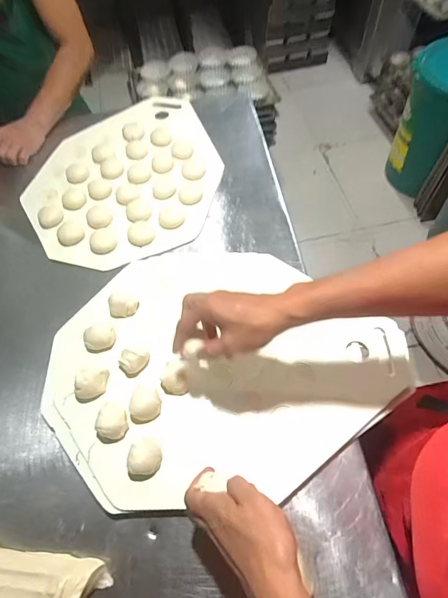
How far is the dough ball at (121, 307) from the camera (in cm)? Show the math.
Edge pixels: (108, 304), (139, 304)
Physical size ≈ 5.1 cm
Size in the image = 139 − 108 = 31 px
Focal length ≈ 360 px
Depth = focal length × physical size / size in the image = 360 × 5.1 / 31 = 59.2 cm
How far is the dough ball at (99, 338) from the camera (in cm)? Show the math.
Edge pixels: (83, 338), (116, 338)
Physical size ≈ 5.3 cm
Size in the image = 116 − 83 = 33 px
Depth = focal length × physical size / size in the image = 360 × 5.3 / 33 = 57.8 cm
